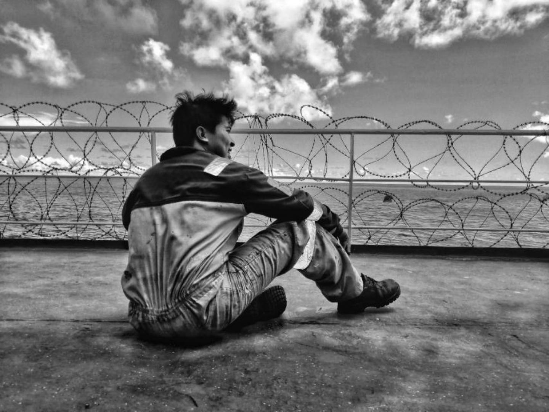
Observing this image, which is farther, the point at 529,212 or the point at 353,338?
the point at 529,212

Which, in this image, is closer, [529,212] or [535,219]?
[535,219]

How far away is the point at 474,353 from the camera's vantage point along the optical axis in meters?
1.74

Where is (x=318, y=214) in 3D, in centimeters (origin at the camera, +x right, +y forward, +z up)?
(20, 188, -4)

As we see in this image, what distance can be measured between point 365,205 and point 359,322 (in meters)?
27.4

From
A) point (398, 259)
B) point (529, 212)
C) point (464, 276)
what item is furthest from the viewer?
point (529, 212)

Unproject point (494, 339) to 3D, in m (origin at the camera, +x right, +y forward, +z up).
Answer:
(1.01, 1.89, -0.62)

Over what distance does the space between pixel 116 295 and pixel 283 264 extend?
4.25 ft

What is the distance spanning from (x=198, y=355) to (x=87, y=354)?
449 millimetres

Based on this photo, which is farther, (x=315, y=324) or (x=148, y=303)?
(x=315, y=324)

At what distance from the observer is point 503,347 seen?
70.8 inches

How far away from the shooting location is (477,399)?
1355 millimetres

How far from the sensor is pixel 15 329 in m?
1.93

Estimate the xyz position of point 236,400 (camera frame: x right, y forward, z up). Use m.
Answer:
(-0.12, 1.32, -0.62)

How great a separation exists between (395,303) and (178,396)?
150 centimetres

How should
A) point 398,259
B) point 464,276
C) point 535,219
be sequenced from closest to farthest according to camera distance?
1. point 464,276
2. point 398,259
3. point 535,219

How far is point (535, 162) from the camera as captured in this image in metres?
3.75

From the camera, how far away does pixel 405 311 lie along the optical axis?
2.29 metres

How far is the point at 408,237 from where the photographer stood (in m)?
12.1

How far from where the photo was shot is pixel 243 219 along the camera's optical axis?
1.88 metres

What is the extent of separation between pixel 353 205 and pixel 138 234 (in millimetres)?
2767

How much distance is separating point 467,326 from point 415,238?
989cm

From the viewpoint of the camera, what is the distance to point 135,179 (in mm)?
4125
